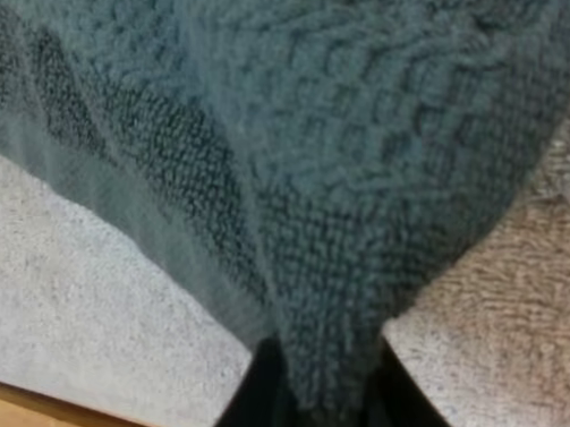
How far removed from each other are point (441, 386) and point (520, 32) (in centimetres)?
9.1

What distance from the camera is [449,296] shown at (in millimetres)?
152

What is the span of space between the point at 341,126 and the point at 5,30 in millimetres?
99

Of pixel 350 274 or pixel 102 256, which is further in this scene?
pixel 102 256

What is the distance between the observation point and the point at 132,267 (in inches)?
8.03

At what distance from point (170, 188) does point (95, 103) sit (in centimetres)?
2.6

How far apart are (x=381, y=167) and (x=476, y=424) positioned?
87 millimetres

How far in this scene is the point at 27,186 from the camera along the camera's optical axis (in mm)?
217

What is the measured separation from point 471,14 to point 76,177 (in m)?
0.10

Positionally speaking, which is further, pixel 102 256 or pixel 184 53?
pixel 102 256

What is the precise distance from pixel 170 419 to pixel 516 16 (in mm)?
163

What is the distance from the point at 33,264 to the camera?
0.23 m

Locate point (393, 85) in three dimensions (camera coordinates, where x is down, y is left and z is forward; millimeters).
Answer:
(-18, -15, 98)

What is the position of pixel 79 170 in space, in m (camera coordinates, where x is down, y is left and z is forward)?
(-0.010, 0.049, 0.164)

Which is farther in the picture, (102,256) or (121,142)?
(102,256)

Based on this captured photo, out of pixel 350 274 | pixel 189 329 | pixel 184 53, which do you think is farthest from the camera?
pixel 189 329

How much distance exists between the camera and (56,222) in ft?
0.71

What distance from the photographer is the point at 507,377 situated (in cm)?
15.0

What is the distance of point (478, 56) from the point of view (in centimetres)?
9.6

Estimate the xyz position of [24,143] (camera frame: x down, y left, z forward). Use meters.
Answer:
(-0.018, 0.065, 0.173)

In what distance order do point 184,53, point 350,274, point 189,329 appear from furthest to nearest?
point 189,329
point 184,53
point 350,274

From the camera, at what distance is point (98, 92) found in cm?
14.6

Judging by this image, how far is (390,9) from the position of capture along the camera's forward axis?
10.1 cm
